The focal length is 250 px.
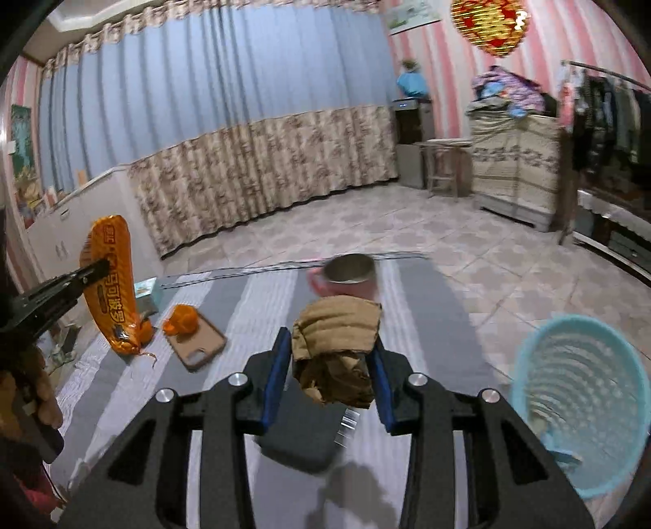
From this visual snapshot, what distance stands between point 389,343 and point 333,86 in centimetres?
269.8

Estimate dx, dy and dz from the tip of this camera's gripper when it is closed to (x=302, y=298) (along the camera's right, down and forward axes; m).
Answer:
(-0.040, 0.013, 0.260)

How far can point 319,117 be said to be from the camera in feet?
7.32

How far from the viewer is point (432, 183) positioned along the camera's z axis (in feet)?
7.74

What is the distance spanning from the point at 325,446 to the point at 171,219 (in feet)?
7.66

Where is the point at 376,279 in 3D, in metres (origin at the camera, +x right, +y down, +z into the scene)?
(0.061, 0.016, 0.308)

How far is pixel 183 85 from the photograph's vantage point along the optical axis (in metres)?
1.48

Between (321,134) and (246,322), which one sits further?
(321,134)

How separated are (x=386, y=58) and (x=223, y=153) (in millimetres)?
2228

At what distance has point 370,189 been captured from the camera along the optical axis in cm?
272.3

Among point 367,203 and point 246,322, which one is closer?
point 246,322

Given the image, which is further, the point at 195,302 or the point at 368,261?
the point at 195,302

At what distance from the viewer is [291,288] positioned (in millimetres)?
416

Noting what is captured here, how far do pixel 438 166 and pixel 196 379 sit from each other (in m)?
2.73

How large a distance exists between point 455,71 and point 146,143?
299.2 centimetres

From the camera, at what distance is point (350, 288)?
29.5 centimetres

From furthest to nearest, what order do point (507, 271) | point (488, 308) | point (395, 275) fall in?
point (507, 271), point (488, 308), point (395, 275)

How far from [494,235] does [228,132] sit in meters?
2.29

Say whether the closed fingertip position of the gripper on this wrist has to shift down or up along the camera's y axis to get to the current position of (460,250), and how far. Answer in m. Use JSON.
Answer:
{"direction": "up", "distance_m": 0.137}

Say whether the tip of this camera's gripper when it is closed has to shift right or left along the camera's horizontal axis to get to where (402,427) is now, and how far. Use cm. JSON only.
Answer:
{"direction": "right", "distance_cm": 2.1}

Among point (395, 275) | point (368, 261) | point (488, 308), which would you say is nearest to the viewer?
point (368, 261)

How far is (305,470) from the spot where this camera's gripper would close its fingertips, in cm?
14.7

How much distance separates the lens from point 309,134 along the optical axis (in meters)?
2.27

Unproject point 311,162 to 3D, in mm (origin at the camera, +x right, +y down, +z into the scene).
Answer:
(-152, -1069, 2422)

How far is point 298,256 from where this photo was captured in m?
1.58

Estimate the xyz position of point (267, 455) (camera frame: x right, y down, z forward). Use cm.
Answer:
(-5.6, 17.6, 18.1)

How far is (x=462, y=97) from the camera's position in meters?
1.81
